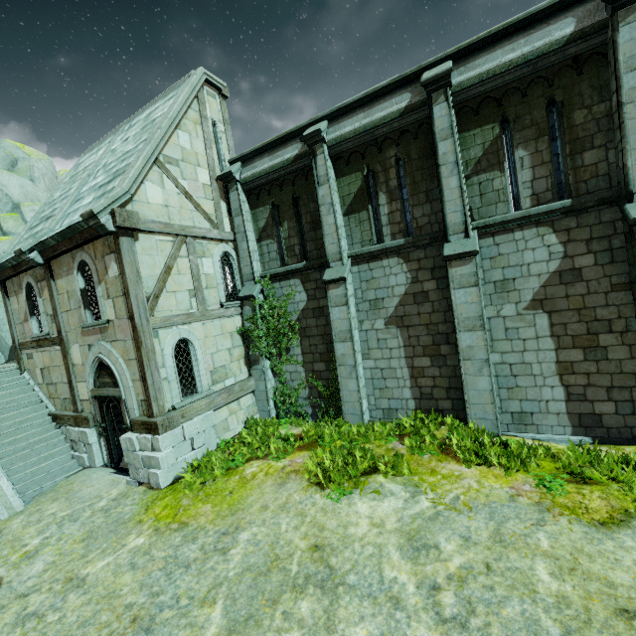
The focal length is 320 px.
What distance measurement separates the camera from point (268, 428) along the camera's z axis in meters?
10.3

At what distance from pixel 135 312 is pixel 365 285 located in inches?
266

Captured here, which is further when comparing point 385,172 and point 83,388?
point 83,388

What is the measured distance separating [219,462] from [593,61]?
13326 mm

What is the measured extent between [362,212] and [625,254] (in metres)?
6.58

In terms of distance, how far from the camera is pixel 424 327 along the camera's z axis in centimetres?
941

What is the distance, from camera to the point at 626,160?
267 inches

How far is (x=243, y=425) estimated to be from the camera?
11141 millimetres

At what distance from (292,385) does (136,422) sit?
5.07m

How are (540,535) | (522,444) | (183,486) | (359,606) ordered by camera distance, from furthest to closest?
(183,486) → (522,444) → (540,535) → (359,606)

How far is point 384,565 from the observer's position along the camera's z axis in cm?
504

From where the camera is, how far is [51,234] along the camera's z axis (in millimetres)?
10055

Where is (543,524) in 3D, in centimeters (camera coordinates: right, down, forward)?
(358, 328, 505)

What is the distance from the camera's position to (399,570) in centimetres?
489

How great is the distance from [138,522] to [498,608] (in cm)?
743

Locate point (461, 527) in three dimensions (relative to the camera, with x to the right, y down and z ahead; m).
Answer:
(2.40, 3.49, 5.30)

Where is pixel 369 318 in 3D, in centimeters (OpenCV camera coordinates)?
(165, 2, 1027)

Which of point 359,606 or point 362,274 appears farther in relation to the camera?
point 362,274

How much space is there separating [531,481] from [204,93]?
1532 cm

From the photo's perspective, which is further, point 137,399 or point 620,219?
point 137,399

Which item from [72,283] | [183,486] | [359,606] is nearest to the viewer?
[359,606]

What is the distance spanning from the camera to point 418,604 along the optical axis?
14.3 feet

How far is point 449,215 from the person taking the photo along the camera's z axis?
8.57m
